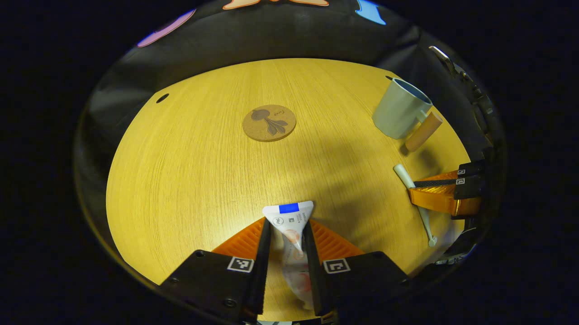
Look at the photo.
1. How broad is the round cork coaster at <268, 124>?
The width across the round cork coaster at <268, 124> works out to 8.2 cm.
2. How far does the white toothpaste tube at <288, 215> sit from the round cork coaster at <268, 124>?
A straight line from the round cork coaster at <268, 124> to the white toothpaste tube at <288, 215> would be 14.7 cm long.
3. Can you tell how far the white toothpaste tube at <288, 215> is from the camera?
The range from the camera to the white toothpaste tube at <288, 215> is 13.5 cm.
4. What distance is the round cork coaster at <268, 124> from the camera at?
From where the picture was taken, the round cork coaster at <268, 124> is about 20.5 cm away.
